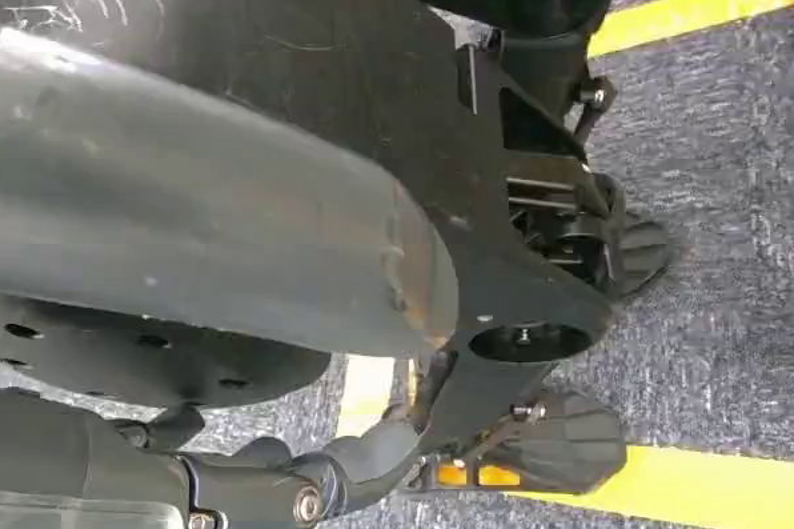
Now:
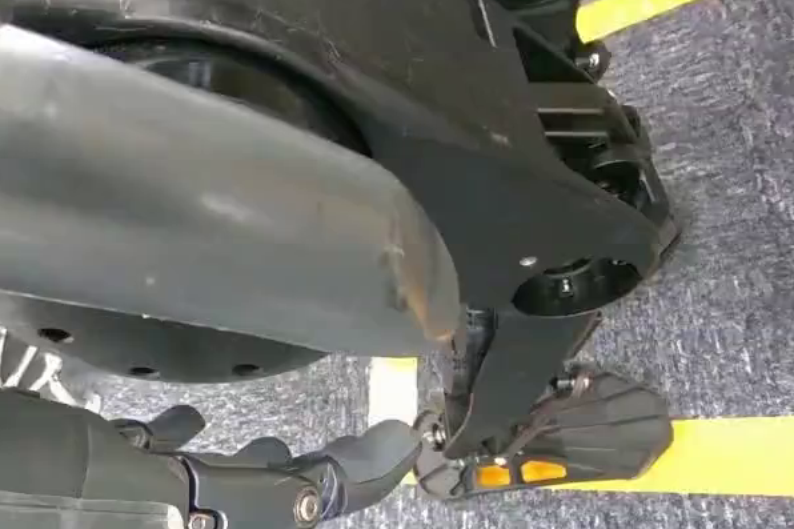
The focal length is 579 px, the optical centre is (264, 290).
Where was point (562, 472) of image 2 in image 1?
[516, 480]
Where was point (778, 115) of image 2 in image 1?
[785, 156]
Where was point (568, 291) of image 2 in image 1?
[525, 339]
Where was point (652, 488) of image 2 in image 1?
[598, 506]
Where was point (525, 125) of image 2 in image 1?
[491, 202]
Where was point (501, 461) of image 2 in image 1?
[459, 463]
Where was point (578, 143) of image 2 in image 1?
[546, 211]
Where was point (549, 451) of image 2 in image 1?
[507, 459]
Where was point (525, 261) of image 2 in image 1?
[482, 318]
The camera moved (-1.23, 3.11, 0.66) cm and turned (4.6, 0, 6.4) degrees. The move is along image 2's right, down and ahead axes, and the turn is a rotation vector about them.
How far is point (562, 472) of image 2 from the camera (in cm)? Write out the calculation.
In image 1: (516, 480)
Lens distortion: small
Corrected for the turn = (516, 480) rotated by (-4.6, 0, -6.4) degrees = (546, 502)
Shift in y = 502 - 472 = 30 px
Pixels from centre = 502 - 290 = 212 px
Depth = (focal length × move down - pixels from centre × move ahead) / shift = (579 × 3.11 - 212 × 0.66) / 30 = (1800.69 - 139.92) / 30 = 1660.77 / 30 = 55.4 cm
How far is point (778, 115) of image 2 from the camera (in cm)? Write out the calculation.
In image 1: (785, 156)
Lens distortion: small
Corrected for the turn = (785, 156) rotated by (-4.6, 0, -6.4) degrees = (760, 148)
Shift in y = 148 - 115 = 33 px
Pixels from centre = 148 - 290 = -142 px
Depth = (focal length × move down - pixels from centre × move ahead) / shift = (579 × 3.11 - (-142) × 0.66) / 33 = (1800.69 - (-93.72)) / 33 = 1894.41 / 33 = 57.4 cm
